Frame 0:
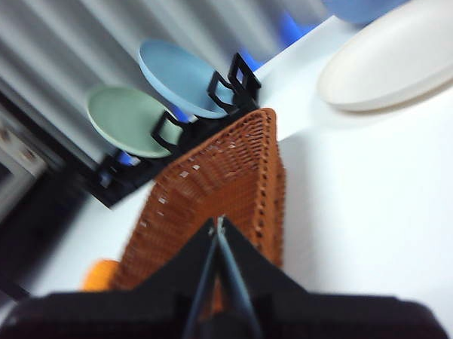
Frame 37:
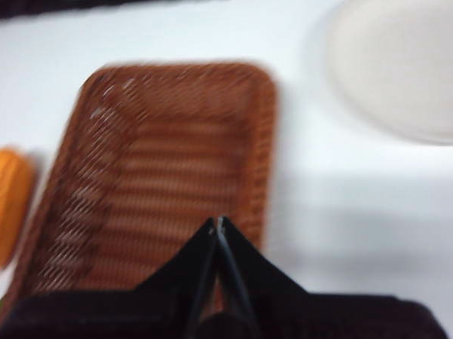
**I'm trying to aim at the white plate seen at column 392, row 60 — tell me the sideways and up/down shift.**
0.171 m to the right; 0.043 m up

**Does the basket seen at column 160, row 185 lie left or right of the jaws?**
left

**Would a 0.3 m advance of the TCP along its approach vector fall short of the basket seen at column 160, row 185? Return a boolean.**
false

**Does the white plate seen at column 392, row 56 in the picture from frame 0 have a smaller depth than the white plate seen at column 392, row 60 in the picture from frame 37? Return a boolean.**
false

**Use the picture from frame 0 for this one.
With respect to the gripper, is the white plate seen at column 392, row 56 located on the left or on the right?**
right

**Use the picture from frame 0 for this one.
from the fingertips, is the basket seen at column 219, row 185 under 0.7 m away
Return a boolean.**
true

